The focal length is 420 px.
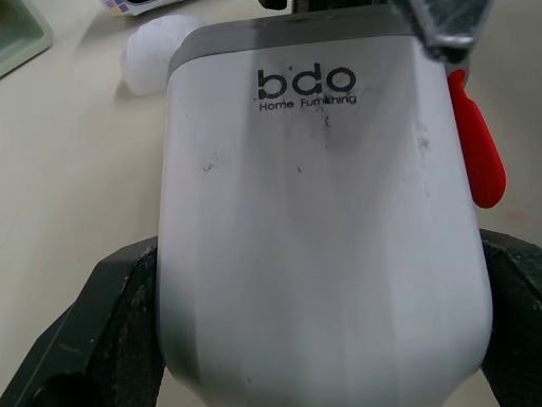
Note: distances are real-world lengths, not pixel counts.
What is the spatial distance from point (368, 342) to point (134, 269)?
4.1 cm

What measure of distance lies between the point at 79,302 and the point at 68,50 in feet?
1.203

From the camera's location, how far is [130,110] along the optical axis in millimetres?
262

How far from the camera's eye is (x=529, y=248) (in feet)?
0.236

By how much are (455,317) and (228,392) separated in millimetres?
38

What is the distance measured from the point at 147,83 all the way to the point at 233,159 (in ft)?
0.671

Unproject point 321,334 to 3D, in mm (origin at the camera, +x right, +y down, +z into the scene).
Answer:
(8, 20, 65)

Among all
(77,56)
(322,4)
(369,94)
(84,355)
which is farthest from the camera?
(77,56)

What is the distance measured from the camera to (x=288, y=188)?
0.073 metres

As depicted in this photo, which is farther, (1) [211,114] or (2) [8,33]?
(2) [8,33]

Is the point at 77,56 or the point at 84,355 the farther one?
the point at 77,56

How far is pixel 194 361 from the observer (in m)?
0.069

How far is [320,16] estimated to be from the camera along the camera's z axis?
0.088 meters

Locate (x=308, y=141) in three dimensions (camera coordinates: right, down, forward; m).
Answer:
(0.007, -0.011, 0.076)

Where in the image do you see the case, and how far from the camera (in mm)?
(323, 242), 69 mm

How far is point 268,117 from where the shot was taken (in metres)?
0.080

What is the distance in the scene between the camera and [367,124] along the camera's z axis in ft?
0.249

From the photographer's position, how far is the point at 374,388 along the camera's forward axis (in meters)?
0.063
